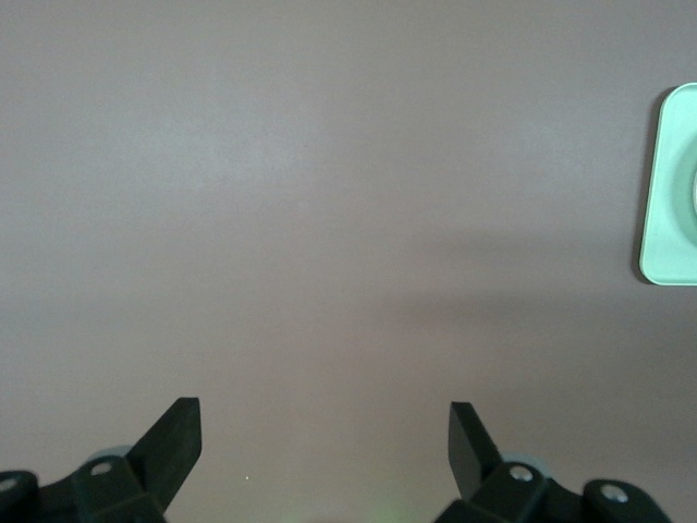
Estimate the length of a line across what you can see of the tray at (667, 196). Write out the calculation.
Physical size ~ 25.3 cm
Edges: (667, 96), (667, 284)
Size in pixels = 284 - 96 = 188 px
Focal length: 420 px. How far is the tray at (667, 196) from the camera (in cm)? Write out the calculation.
Depth = focal length * physical size / size in pixels = 420 * 25.3 / 188 = 56.5 cm
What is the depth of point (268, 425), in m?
0.644
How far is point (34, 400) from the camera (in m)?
0.644
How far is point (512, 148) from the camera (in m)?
0.567
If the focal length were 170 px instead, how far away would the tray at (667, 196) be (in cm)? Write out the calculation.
Depth = focal length * physical size / size in pixels = 170 * 25.3 / 188 = 22.9 cm
